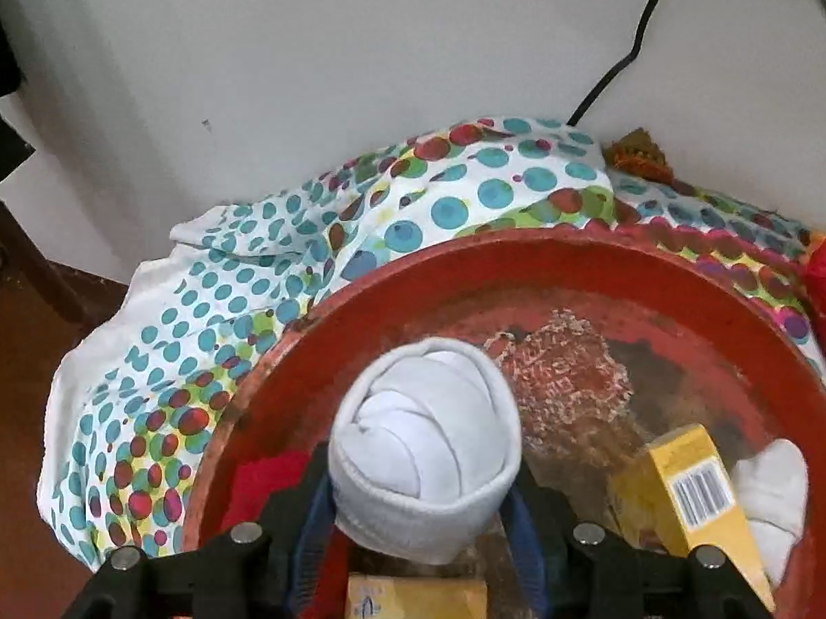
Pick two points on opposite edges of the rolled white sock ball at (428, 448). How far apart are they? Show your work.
Actual span ~ 4.5 cm
Edge pixels: (334, 420), (515, 475)
Apparent span = sqrt((515 - 334)**2 + (475 - 420)**2) = 189 px
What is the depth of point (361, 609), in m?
0.13
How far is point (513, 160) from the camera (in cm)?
28.4
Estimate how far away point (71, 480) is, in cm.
30.2
